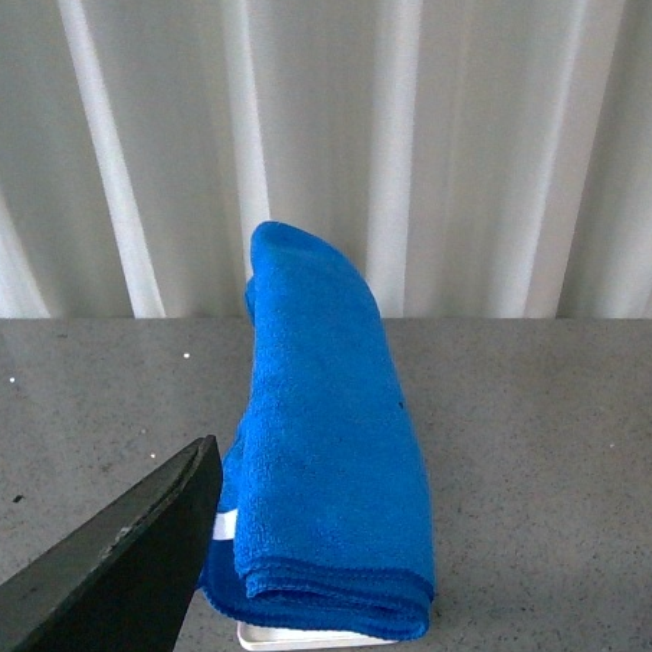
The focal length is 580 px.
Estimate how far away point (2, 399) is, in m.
0.553
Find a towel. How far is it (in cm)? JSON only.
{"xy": [326, 448], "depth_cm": 32.2}
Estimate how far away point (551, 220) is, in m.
0.650
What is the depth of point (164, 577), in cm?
8.1
